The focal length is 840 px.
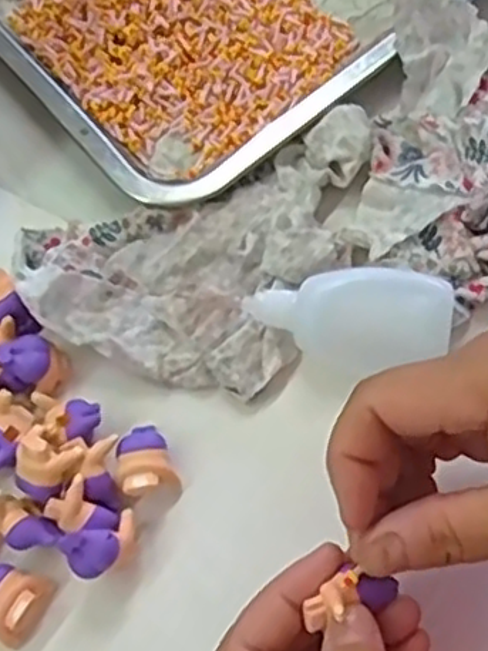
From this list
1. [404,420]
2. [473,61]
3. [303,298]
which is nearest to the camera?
[404,420]

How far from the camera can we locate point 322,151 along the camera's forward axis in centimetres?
38.2

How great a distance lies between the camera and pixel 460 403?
0.833 ft

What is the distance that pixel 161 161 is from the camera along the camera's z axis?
0.41 meters

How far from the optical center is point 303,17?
42.5 centimetres

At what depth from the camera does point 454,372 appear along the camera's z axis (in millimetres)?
257

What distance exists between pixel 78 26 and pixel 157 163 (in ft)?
0.29

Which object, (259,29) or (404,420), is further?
(259,29)

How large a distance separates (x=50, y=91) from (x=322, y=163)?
140mm

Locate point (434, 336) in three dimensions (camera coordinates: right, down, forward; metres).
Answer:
(0.077, 0.005, 0.336)

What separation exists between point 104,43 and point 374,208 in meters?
0.17

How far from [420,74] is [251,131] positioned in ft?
0.29

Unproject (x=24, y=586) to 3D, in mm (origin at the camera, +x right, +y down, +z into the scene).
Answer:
(-81, 96, 328)

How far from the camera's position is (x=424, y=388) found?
258 mm

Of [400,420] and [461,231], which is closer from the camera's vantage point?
[400,420]

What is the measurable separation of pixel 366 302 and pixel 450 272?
0.05m

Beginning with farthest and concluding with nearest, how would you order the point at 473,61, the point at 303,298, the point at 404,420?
the point at 473,61
the point at 303,298
the point at 404,420

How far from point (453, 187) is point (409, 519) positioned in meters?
0.16

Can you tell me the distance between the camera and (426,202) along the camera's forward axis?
0.36 metres

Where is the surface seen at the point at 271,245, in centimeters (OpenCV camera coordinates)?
(1.2, -3.5, 36.9)

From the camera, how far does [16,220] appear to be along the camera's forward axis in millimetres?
409

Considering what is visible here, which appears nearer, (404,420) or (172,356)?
(404,420)

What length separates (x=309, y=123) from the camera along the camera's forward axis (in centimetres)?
39.1
